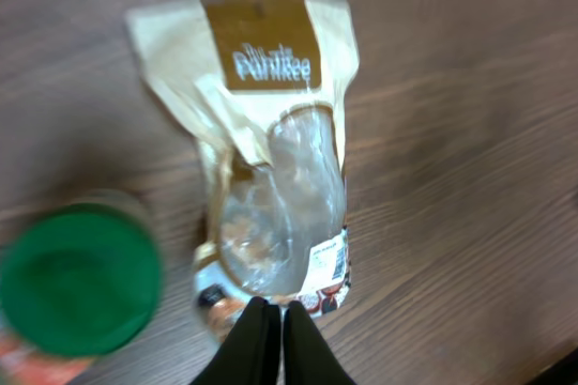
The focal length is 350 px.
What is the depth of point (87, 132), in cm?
21.2
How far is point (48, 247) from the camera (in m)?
0.139
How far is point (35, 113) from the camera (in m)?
0.202
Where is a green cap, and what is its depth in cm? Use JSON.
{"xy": [79, 265], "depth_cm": 14.3}
